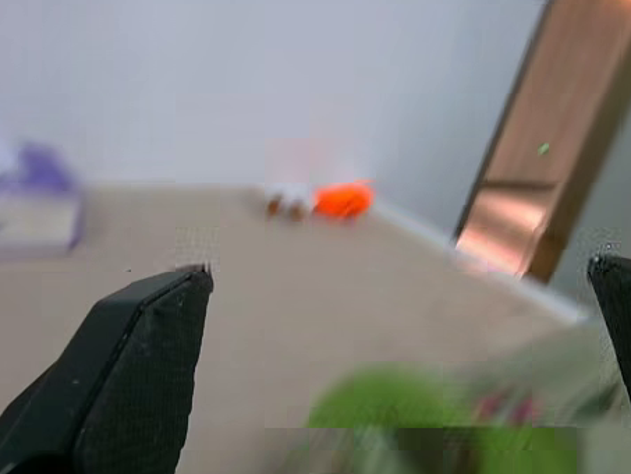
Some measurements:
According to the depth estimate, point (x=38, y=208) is 50.7 centimeters from the camera.
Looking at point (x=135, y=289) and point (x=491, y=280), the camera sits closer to point (x=135, y=289).
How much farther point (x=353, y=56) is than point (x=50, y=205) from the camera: 37.2 centimeters.
